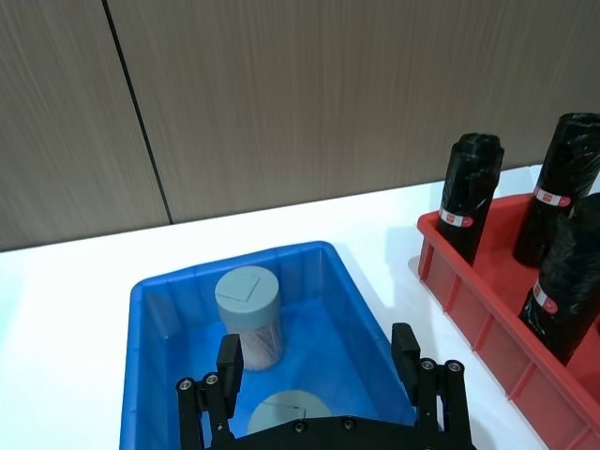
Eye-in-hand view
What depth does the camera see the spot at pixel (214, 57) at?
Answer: 15.6in
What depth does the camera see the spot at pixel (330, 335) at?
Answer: 13.3in
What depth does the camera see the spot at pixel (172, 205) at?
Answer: 19.0in
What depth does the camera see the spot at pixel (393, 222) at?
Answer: 19.4in
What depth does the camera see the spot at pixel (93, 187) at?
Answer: 17.4in
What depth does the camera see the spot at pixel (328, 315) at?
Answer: 14.0in
